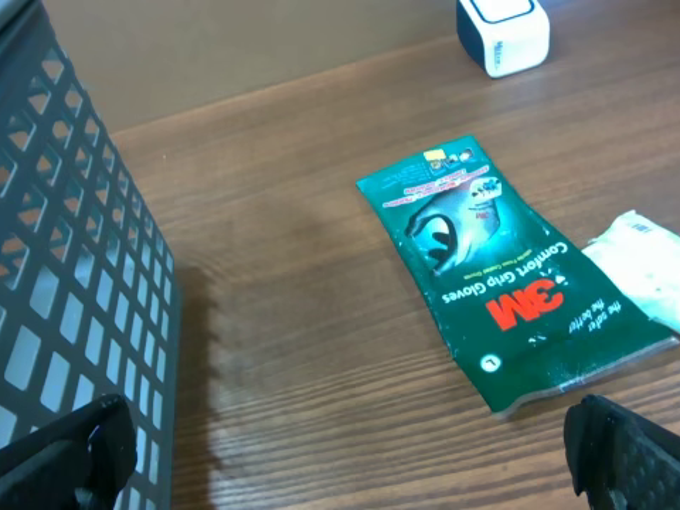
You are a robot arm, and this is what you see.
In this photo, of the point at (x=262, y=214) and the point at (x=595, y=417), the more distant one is the point at (x=262, y=214).
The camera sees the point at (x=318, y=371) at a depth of 0.372 m.
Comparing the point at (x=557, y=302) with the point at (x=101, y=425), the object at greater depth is the point at (x=557, y=302).
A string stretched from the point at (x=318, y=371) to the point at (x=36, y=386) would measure 0.208 m.
